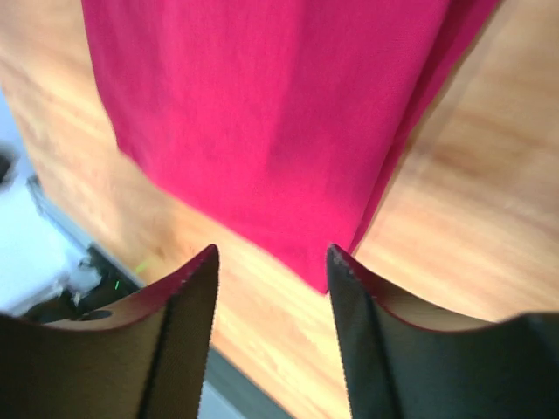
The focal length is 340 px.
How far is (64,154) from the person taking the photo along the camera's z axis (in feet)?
1.492

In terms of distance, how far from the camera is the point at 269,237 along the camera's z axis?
0.231 metres

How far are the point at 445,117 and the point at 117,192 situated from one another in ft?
1.210

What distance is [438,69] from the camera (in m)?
0.131

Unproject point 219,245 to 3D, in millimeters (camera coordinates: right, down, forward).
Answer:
(-51, 34, 309)

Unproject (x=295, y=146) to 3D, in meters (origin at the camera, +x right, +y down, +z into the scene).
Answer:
(0.010, -0.032, 0.176)

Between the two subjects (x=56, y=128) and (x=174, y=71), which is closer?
(x=174, y=71)

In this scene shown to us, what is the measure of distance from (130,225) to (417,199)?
365 mm

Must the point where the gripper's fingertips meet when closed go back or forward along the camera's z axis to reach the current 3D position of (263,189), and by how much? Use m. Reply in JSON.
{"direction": "forward", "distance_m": 0.054}

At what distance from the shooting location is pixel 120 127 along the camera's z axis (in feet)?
0.887

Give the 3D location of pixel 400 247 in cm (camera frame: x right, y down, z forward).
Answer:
(6.9, 2.2, 18.6)

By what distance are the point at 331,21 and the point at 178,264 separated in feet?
1.047

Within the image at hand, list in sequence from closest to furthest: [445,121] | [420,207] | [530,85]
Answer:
[530,85] < [445,121] < [420,207]

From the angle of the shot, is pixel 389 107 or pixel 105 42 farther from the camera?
pixel 105 42

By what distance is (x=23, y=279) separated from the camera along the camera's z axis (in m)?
0.734

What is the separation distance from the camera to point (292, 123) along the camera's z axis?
170mm

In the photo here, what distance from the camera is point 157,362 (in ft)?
0.244

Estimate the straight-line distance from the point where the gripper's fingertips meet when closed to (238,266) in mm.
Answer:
164

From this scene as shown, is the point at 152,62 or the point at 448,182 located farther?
the point at 152,62

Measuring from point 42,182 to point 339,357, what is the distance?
60.0cm

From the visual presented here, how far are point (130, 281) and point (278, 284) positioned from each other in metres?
0.341

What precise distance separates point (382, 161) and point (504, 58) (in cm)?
5.9

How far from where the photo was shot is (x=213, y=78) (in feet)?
0.604

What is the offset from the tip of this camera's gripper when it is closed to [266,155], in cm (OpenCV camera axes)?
(-0.4, -4.9, 3.9)

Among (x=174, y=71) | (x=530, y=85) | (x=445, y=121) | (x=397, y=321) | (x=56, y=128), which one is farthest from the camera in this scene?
(x=56, y=128)

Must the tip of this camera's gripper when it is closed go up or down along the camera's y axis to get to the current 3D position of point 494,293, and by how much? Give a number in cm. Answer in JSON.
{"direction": "down", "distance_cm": 2.2}

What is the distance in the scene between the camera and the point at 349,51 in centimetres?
13.7
